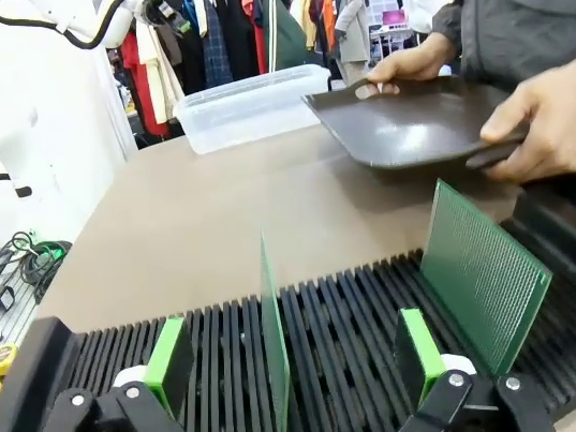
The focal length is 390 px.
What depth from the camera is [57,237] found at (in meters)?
0.821

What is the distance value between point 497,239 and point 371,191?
26.6cm

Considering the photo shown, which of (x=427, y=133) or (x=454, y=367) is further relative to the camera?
(x=427, y=133)

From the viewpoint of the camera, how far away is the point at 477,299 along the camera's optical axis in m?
0.211

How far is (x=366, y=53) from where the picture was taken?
3.164 meters

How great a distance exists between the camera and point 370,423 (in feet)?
0.611

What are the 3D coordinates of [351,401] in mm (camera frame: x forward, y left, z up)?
(201, -36, -105)

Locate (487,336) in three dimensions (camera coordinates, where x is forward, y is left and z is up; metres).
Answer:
(0.200, -0.117, -0.071)

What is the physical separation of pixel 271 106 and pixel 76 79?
143.0cm

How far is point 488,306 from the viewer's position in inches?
7.90

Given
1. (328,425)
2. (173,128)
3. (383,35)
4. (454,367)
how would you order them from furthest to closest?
(383,35) > (173,128) > (328,425) > (454,367)

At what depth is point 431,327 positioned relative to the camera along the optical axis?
0.239 meters

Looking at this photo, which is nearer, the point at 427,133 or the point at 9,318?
the point at 427,133

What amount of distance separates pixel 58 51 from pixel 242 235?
1762 mm

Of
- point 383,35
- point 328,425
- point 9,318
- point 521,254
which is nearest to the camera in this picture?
point 521,254

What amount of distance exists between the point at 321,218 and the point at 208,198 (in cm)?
19.8

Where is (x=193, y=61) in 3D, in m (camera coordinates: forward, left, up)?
(1.818, 0.479, 0.783)

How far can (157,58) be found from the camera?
5.751ft

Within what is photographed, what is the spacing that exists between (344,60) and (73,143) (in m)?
2.344

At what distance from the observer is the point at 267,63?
178.3cm

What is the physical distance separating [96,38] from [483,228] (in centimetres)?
85.6

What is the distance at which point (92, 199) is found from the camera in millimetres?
1909

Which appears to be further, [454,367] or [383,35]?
[383,35]
